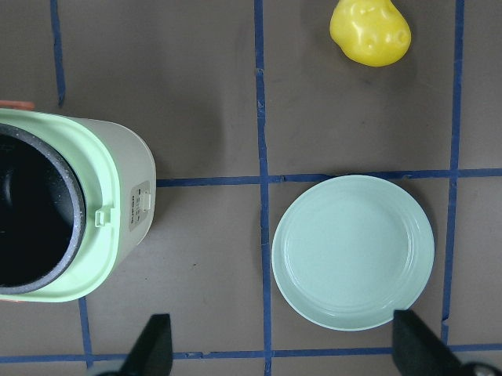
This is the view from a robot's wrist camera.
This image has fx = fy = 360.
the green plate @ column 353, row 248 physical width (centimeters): 20.1
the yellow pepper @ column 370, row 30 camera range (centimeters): 38.6
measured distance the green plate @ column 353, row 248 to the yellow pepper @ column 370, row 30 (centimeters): 25.8
